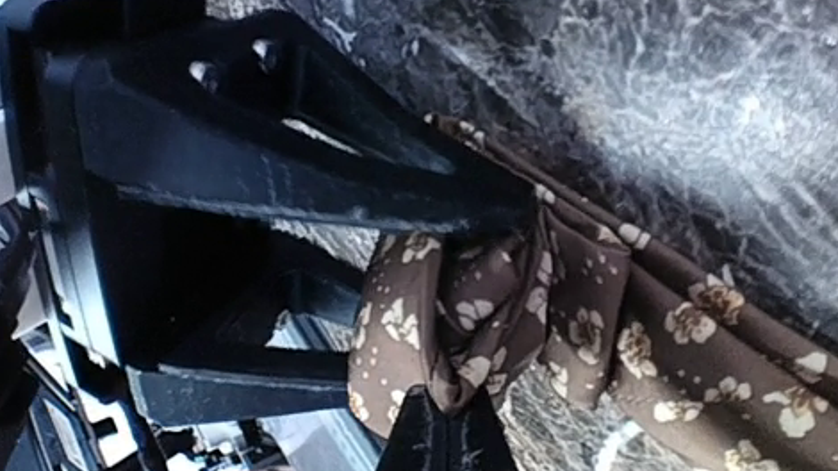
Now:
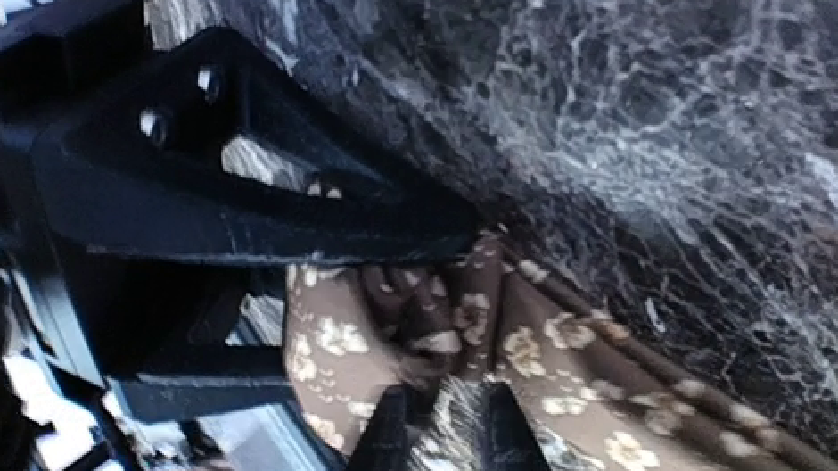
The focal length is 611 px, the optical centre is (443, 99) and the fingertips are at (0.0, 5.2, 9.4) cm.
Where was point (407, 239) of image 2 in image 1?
[457, 206]
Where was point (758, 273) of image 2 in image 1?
out of view
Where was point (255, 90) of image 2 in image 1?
[311, 66]
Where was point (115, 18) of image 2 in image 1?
out of view
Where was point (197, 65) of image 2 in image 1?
[253, 37]
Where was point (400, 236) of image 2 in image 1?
[450, 201]
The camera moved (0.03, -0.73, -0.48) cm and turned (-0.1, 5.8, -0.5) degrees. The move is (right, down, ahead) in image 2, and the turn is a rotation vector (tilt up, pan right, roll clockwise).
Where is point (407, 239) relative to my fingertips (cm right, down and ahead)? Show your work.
Same point in image 1: (457, 206)
Lens distortion: small
With the camera's turn undone = (457, 206) rotated by (0.1, -5.8, 0.5) degrees = (394, 205)
Disparity in y = 205 - 239 = -34 px
Pixels from centre = 205 - 99 = 106 px
Depth = (focal length * move down - pixels from centre * move ahead) / disparity = (611 * (-0.73) - 106 * (-0.48)) / (-34) = (-446.03 - (-50.88)) / (-34) = -395.15 / (-34) = 11.6 cm
Right of the camera = (x - centre x) * depth / focal length = (407 - 443) * 11.6 / 611 = -0.7 cm
Down from the camera = (y - centre y) * depth / focal length = (239 - 99) * 11.6 / 611 = 2.7 cm
Offset = (right, down, depth) - fingertips = (-0.7, 2.7, 11.6) - (0.0, 5.2, 9.4) = (-0.7, -2.5, 2.2) cm
Would the fingertips close on that exact spot? no
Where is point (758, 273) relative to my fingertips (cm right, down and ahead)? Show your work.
Same point in image 1: out of view, so can't triangulate
Depth by eye ~ 7.7 cm
Right of the camera ~ 4.5 cm
Down from the camera ~ 2.5 cm
Offset = (right, down, depth) - fingertips = (4.5, 2.5, 7.7) - (0.0, 5.2, 9.4) = (4.5, -2.7, -1.7) cm
Would the fingertips close on that exact spot? no
